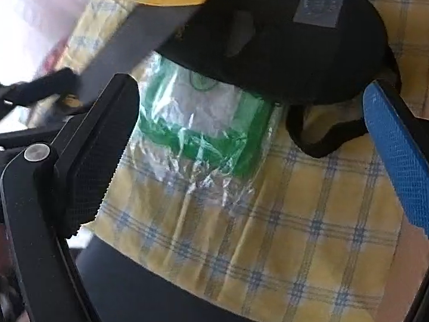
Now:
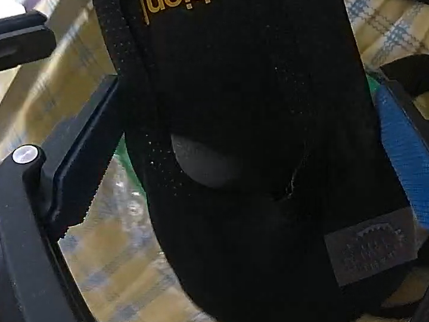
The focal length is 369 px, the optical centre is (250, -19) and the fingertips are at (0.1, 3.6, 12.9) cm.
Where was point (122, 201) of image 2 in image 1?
[151, 161]
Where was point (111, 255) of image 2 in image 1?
[156, 207]
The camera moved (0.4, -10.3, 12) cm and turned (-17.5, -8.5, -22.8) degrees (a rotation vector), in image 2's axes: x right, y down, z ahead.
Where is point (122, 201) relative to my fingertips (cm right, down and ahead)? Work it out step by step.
Same point in image 1: (151, 161)
Lens distortion: too large to triangulate
Depth by eye ~ 17.8 cm
Right of the camera ~ -7.5 cm
Down from the camera ~ 12.8 cm
From the fingertips = (right, down, depth) - fingertips = (-7.5, 12.8, 17.8) - (0.1, 3.6, 12.9) = (-7.6, 9.2, 4.9) cm
Between the fingers? no
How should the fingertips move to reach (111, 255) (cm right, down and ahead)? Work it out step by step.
Same point in image 1: (156, 207)
Lens distortion: too large to triangulate
Depth by eye ~ 16.2 cm
Right of the camera ~ -8.3 cm
Down from the camera ~ 16.2 cm
From the fingertips = (right, down, depth) - fingertips = (-8.3, 16.2, 16.2) - (0.1, 3.6, 12.9) = (-8.4, 12.6, 3.3) cm
Between the fingers? no
